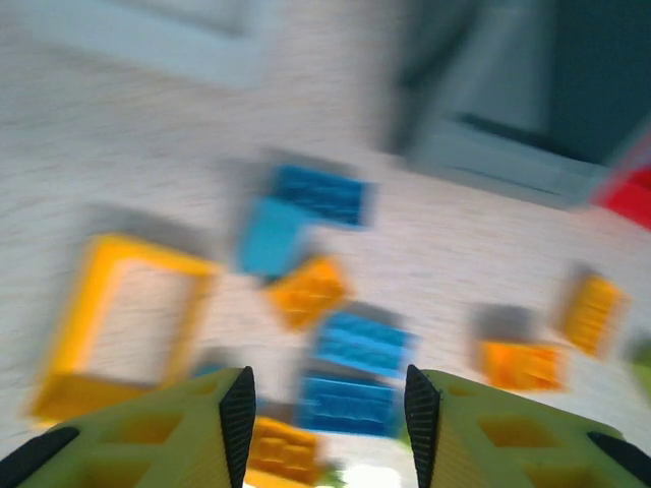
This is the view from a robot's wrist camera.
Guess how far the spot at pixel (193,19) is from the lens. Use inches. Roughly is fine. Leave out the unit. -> 10
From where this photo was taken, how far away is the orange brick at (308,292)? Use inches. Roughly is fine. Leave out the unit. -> 10
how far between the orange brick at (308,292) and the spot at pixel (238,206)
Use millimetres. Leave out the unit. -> 72
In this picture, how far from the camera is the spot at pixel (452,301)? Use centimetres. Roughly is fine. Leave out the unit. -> 30
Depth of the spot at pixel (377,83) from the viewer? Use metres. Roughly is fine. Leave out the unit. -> 0.30
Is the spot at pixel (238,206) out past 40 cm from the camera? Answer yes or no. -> no
